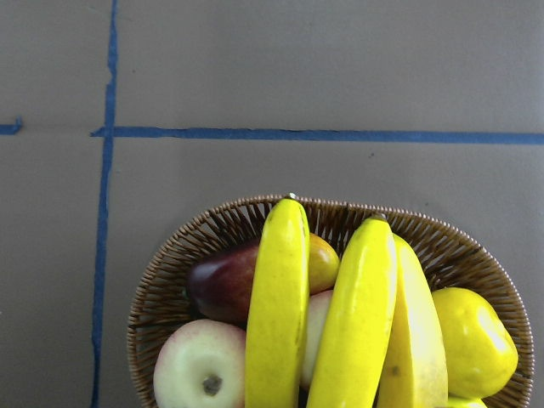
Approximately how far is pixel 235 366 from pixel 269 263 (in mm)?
79

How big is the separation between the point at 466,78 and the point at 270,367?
295 mm

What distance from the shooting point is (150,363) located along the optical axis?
0.321 m

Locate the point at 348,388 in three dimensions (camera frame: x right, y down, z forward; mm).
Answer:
(45, 110, 232)

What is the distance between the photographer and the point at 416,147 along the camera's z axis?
0.351m

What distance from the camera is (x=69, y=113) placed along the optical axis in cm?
37.2

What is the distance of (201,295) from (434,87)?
270mm

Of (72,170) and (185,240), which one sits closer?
(185,240)

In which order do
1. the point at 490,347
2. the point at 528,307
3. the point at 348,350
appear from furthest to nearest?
the point at 528,307 > the point at 490,347 > the point at 348,350

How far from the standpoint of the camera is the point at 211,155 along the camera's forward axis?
0.362m

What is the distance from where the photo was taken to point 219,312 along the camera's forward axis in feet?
0.981

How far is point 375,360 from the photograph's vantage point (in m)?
0.237

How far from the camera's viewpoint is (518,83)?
0.347 meters

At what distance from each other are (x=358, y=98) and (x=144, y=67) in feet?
0.660

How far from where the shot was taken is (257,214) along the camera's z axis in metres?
0.322

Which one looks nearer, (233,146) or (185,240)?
(185,240)

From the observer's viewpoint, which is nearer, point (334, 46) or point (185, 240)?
point (185, 240)

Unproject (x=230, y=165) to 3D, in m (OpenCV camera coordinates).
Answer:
(-0.039, -0.034, 0.360)

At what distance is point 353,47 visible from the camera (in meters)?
0.357

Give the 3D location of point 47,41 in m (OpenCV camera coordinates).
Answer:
(-0.217, -0.155, 0.376)

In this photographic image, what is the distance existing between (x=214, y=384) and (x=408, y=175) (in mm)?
234

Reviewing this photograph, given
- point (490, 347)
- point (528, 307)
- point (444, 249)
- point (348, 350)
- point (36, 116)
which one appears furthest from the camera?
point (36, 116)

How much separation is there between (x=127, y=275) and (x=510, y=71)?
391 millimetres
